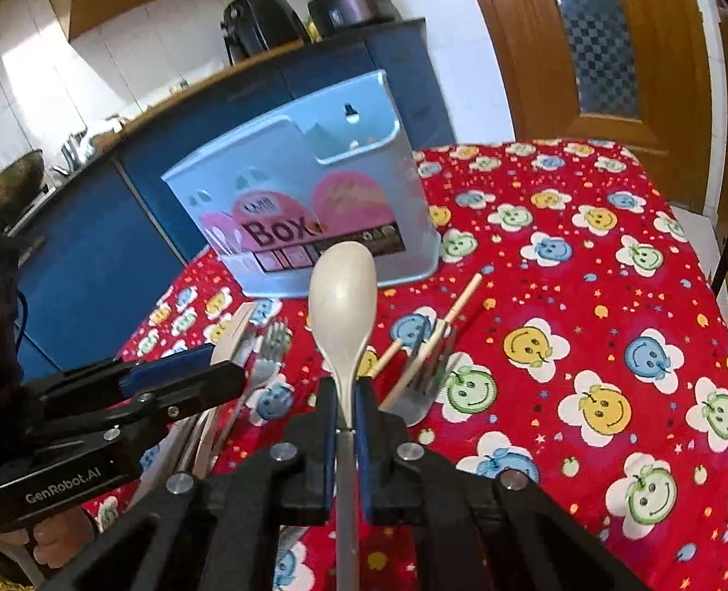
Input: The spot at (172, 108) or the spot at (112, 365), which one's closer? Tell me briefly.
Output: Pretty sure it's the spot at (112, 365).
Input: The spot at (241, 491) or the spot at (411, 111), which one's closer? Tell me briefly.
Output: Pretty sure it's the spot at (241, 491).
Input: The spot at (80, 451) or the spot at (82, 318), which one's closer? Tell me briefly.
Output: Pretty sure it's the spot at (80, 451).
